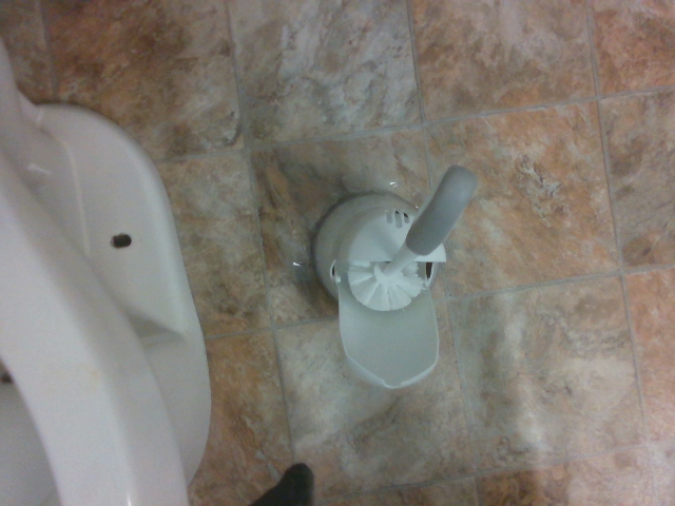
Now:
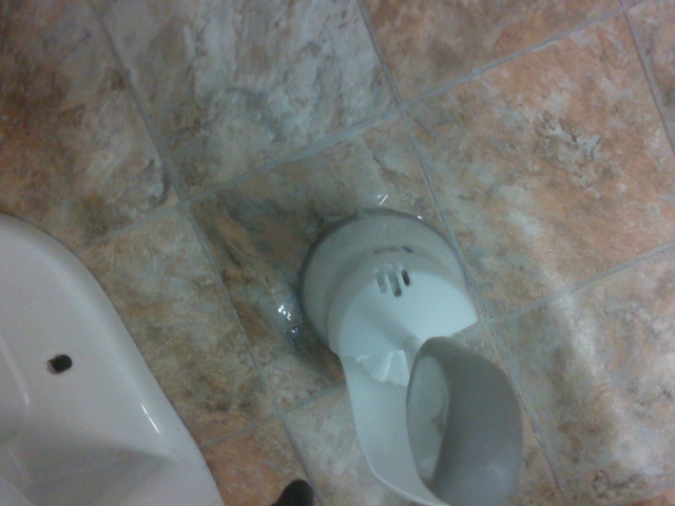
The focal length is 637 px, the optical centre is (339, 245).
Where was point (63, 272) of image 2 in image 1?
[145, 174]
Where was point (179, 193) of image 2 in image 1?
[246, 141]
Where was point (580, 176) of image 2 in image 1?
[539, 208]
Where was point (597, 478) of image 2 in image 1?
[501, 442]
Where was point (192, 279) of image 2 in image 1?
[236, 207]
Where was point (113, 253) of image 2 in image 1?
[184, 171]
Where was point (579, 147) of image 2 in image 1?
[543, 186]
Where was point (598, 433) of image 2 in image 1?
[509, 406]
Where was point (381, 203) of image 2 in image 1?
[391, 189]
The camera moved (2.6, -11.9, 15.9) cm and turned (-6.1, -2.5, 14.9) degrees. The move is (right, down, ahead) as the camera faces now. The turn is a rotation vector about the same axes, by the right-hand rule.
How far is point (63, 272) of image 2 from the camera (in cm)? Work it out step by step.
In image 1: (145, 174)
Lens distortion: small
Without the rotation = (145, 174) rotated by (6.1, 2.5, -14.9) degrees = (152, 156)
Disparity in y = 156 - 272 = -116 px
Pixels from centre = 156 - 245 = -89 px
Depth = (focal length * move down - pixels from centre * move ahead) / disparity = (637 * (-11.9) - (-89) * 15.9) / (-116) = (-7580.3 - (-1415.1)) / (-116) = -6165.2 / (-116) = 53.1 cm
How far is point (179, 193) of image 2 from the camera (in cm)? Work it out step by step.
In image 1: (246, 141)
Lens distortion: small
Without the rotation = (246, 141) rotated by (6.1, 2.5, -14.9) degrees = (240, 96)
Disparity in y = 96 - 193 = -97 px
Pixels from centre = 96 - 245 = -149 px
Depth = (focal length * move down - pixels from centre * move ahead) / disparity = (637 * (-11.9) - (-149) * 15.9) / (-97) = (-7580.3 - (-2369.1)) / (-97) = -5211.2 / (-97) = 53.7 cm
